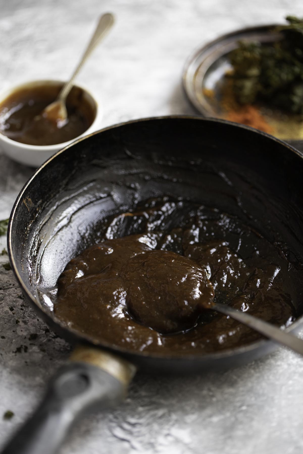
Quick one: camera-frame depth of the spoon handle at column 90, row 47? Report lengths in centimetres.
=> 59.3 cm
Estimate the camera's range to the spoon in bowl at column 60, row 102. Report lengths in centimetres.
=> 57.1 cm
